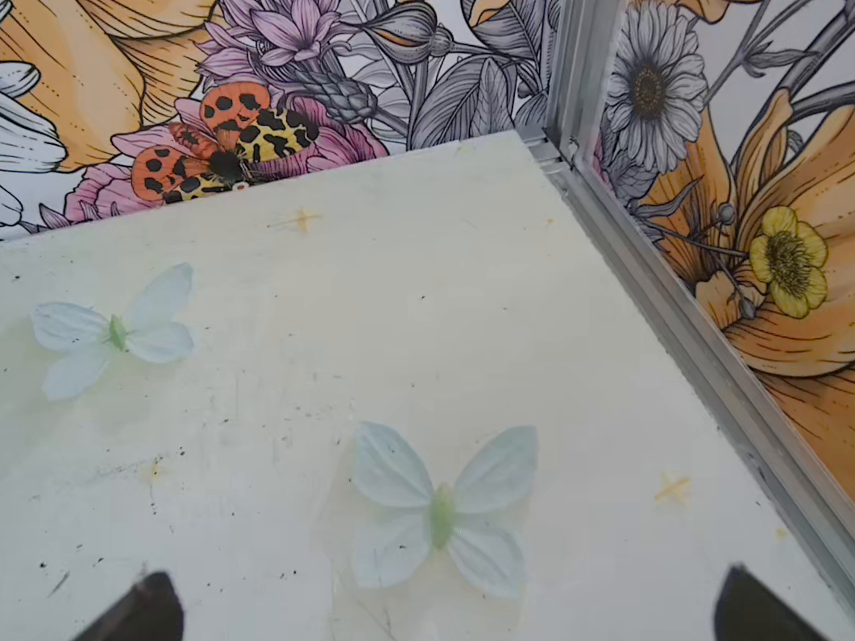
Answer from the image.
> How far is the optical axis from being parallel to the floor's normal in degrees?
37
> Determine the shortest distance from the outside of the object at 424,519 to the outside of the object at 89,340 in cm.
12.7
